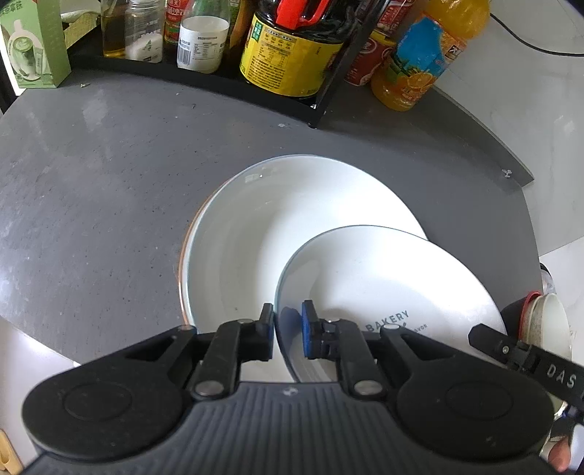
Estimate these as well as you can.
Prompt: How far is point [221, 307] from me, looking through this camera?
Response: Around 17.7 centimetres.

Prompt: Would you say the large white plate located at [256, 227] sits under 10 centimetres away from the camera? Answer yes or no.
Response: no

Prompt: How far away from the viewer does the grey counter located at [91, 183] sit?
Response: Roughly 19.1 centimetres.

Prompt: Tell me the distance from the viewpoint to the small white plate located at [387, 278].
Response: The small white plate located at [387, 278] sits about 19.0 centimetres away.

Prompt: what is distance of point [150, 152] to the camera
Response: It's 22.0 centimetres away.

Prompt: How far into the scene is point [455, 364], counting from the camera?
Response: The camera is 6.2 centimetres from point [455, 364].

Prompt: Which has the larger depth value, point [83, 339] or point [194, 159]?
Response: Point [194, 159] is more distant.

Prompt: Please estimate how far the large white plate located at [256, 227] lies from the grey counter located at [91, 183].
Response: Close to 15.7 centimetres.

